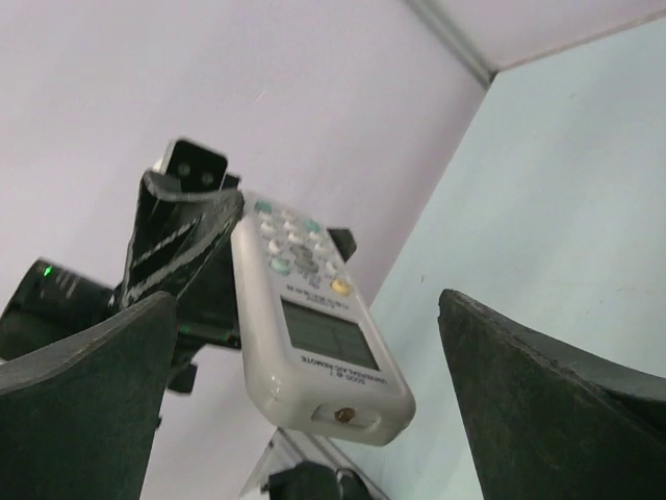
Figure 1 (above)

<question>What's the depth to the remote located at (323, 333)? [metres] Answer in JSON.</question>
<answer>{"estimate_m": 0.124}</answer>
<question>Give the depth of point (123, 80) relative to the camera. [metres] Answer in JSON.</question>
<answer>{"estimate_m": 0.613}</answer>
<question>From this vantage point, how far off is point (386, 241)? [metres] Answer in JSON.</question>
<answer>{"estimate_m": 0.847}</answer>
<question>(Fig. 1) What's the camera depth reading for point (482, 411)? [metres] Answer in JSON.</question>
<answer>{"estimate_m": 0.115}</answer>
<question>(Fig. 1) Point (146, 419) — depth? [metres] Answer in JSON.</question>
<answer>{"estimate_m": 0.119}</answer>
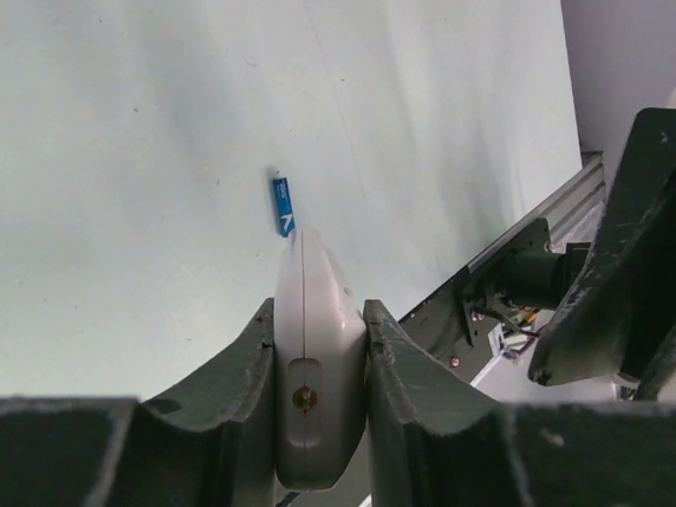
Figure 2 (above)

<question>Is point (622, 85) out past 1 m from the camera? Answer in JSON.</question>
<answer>{"estimate": false}</answer>
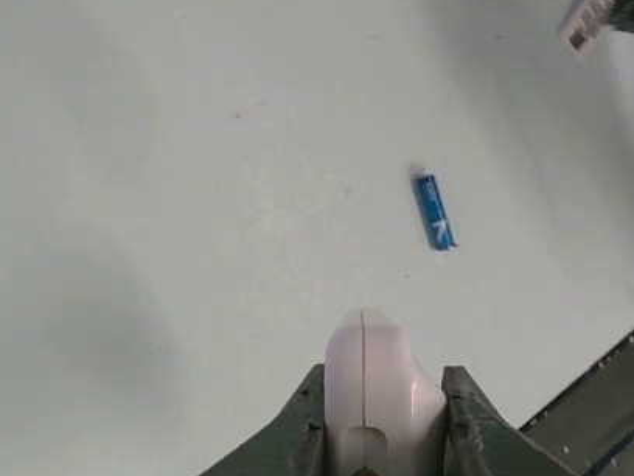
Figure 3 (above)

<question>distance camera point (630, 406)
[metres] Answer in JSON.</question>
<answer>{"estimate_m": 0.427}</answer>
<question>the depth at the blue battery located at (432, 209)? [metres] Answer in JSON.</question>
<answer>{"estimate_m": 0.369}</answer>
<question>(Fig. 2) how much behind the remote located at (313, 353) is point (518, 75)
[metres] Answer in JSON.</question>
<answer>{"estimate_m": 0.482}</answer>
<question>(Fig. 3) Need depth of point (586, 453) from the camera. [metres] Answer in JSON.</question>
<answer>{"estimate_m": 0.410}</answer>
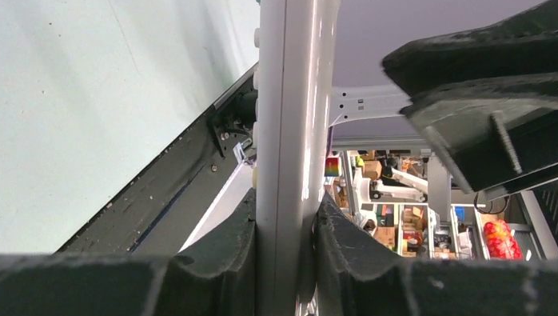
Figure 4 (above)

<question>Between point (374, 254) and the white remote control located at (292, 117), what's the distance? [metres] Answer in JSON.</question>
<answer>{"estimate_m": 0.040}</answer>
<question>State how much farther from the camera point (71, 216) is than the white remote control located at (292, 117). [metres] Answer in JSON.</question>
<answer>{"estimate_m": 0.230}</answer>
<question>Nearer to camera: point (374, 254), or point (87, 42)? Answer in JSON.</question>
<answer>{"estimate": "point (374, 254)"}</answer>
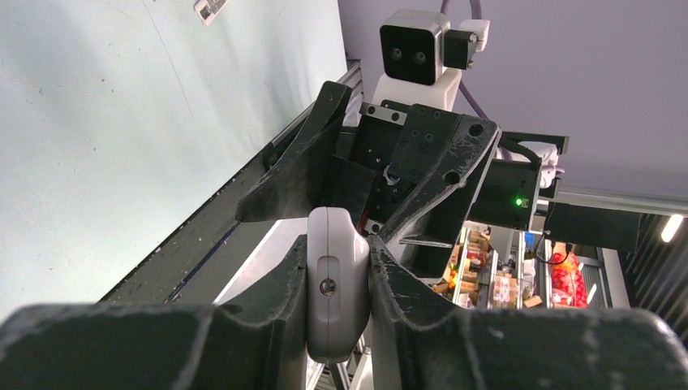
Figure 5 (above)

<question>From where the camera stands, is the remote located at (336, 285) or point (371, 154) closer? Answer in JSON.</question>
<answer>{"estimate": "remote located at (336, 285)"}</answer>
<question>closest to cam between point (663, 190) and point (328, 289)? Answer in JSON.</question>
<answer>{"estimate": "point (328, 289)"}</answer>
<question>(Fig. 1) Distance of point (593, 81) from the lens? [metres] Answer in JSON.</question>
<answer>{"estimate_m": 0.647}</answer>
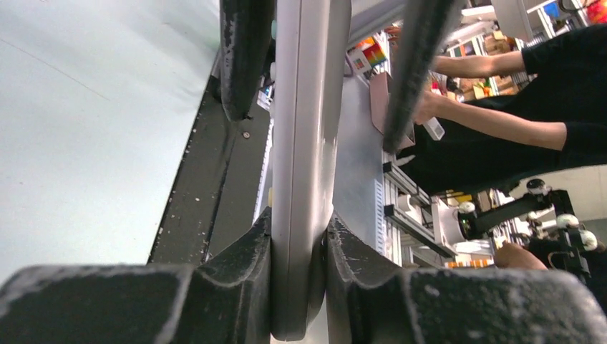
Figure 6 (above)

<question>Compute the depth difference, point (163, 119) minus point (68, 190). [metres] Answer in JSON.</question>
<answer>{"estimate_m": 0.091}</answer>
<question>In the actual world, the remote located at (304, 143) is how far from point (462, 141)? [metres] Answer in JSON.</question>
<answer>{"estimate_m": 0.937}</answer>
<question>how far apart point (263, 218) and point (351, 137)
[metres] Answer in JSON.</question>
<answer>{"estimate_m": 0.614}</answer>
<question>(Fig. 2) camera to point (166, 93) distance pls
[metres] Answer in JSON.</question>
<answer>{"estimate_m": 0.303}</answer>
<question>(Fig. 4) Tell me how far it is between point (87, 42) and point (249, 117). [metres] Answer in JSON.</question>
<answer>{"estimate_m": 0.284}</answer>
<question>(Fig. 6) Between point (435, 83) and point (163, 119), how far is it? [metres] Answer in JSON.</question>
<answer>{"estimate_m": 3.320}</answer>
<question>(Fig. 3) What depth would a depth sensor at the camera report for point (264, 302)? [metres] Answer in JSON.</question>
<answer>{"estimate_m": 0.336}</answer>
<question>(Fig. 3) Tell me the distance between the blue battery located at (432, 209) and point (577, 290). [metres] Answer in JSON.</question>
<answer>{"estimate_m": 0.124}</answer>
